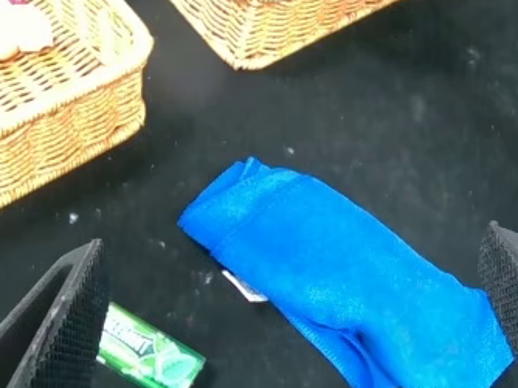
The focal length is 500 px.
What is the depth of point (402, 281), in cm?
27.8
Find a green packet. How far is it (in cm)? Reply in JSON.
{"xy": [141, 353], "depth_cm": 26.9}
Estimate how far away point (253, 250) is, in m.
0.29
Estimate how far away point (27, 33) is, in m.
0.33
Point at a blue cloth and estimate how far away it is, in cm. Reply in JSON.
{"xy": [404, 328], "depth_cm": 26.8}
